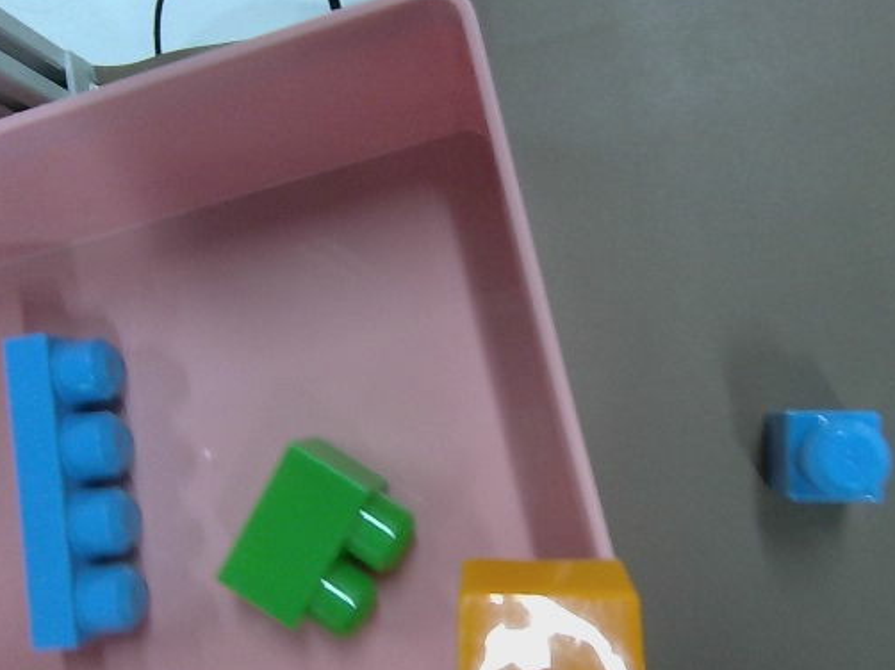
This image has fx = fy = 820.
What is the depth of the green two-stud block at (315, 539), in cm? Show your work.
Physical size ≈ 5.2 cm
Edges: (258, 506), (364, 568)
Size in pixels = √((364 - 258)² + (568 - 506)²) = 123 px
Distance from the camera = focal length · physical size / size in pixels = 820 · 5.2 / 123 = 34.7 cm
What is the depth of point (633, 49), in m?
0.341
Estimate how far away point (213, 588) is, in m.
0.361
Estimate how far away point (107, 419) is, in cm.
34.8
